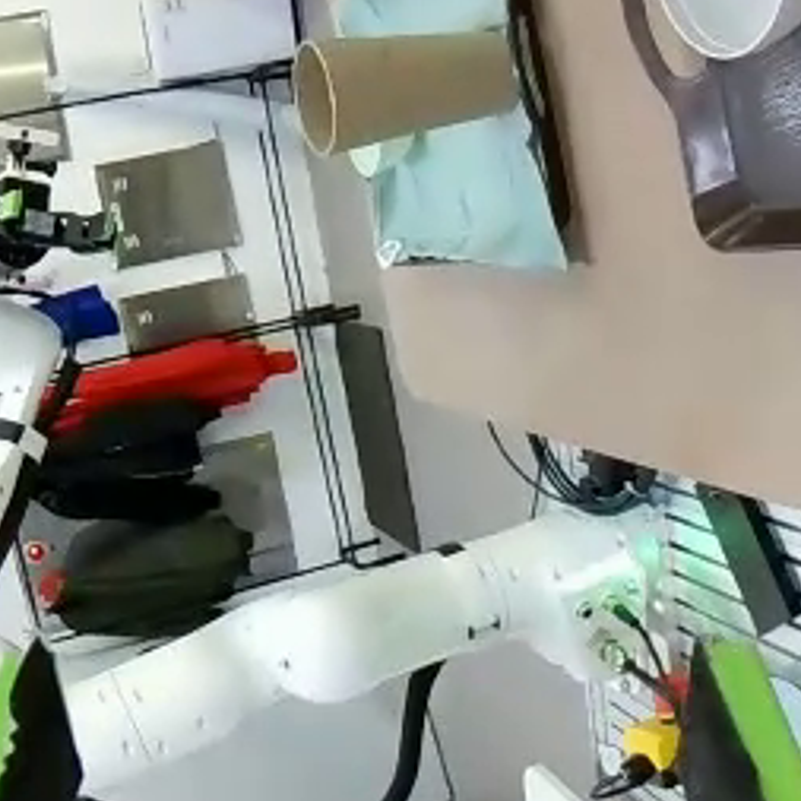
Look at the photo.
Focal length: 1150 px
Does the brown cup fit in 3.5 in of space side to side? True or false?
true

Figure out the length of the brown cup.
6.5 in

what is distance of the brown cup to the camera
31.2 in

